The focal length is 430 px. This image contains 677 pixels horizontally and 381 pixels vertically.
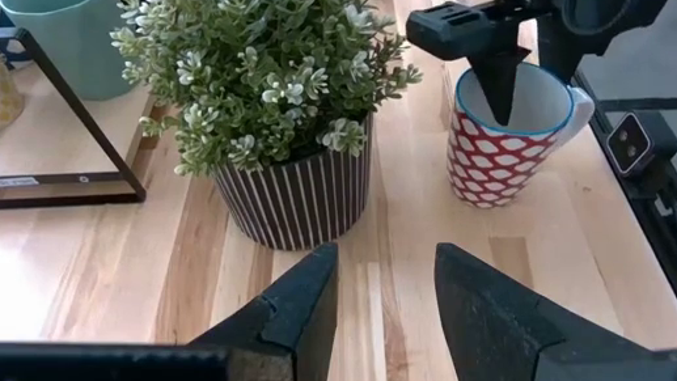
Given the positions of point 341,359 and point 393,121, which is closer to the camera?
point 341,359

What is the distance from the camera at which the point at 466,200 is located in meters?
0.377

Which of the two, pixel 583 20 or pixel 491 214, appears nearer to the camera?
pixel 583 20

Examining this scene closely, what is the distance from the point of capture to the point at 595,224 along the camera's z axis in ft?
1.180

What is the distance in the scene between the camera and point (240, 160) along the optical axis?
23.8 cm

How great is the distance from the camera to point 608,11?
0.233m

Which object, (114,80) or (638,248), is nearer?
(638,248)

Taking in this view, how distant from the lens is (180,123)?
9.71 inches

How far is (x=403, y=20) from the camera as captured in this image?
1.850 ft

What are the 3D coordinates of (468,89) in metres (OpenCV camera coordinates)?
(0.101, -0.078, 0.324)

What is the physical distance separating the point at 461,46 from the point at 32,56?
26.5 centimetres

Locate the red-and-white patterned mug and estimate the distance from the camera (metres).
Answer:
(506,139), 0.291 metres

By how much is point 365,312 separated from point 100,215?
0.852ft

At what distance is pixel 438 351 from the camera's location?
30.5 cm

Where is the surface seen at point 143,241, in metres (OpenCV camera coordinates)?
(-0.170, 0.045, 0.376)

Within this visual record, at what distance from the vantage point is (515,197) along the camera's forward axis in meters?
0.381

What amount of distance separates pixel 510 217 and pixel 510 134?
108mm

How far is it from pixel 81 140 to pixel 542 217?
1.375 ft
